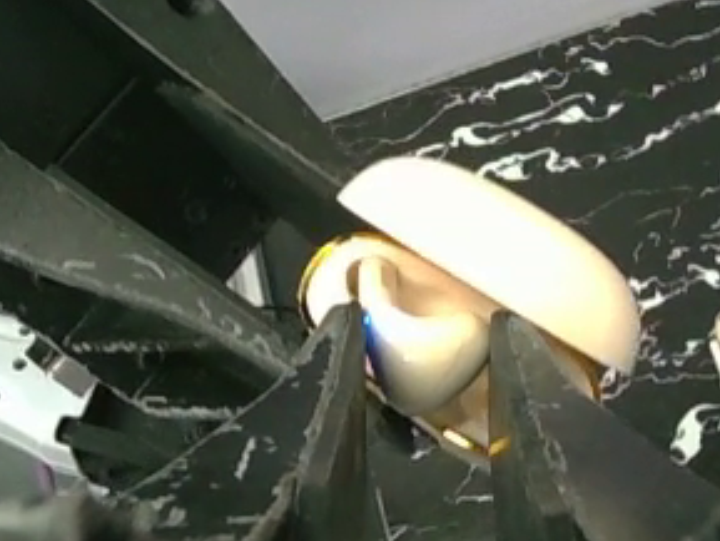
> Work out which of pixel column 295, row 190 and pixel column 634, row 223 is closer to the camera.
pixel column 295, row 190
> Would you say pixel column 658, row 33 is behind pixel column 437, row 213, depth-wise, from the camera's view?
yes
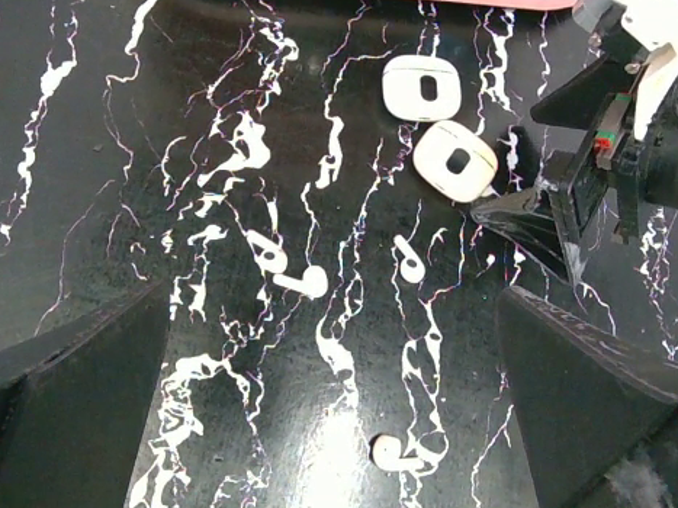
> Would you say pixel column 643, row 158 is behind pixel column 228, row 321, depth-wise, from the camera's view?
no
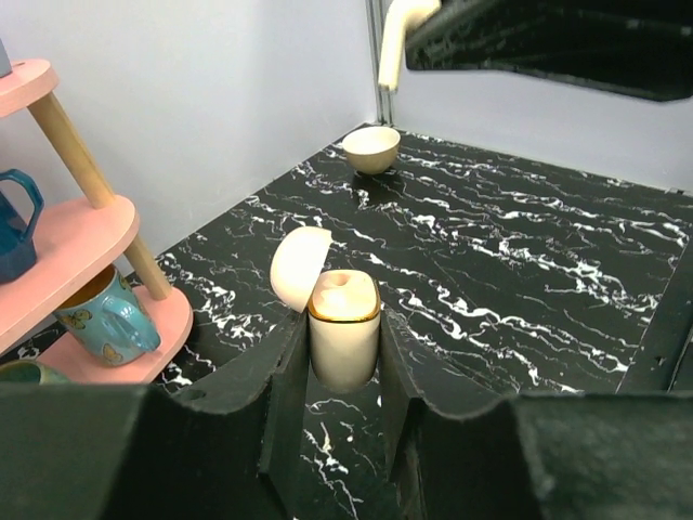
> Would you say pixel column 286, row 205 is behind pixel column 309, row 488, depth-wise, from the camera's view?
yes
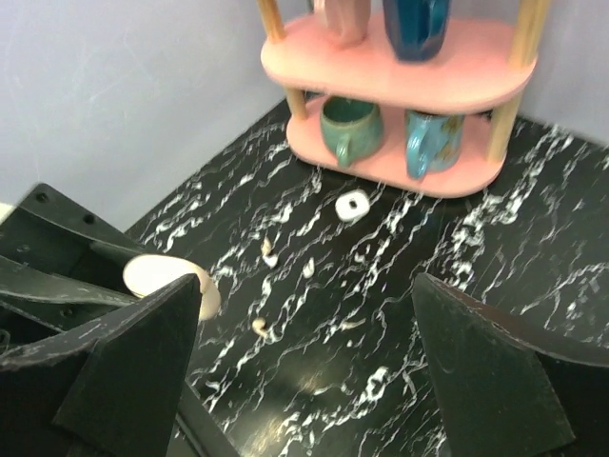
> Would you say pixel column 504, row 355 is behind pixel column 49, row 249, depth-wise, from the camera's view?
no
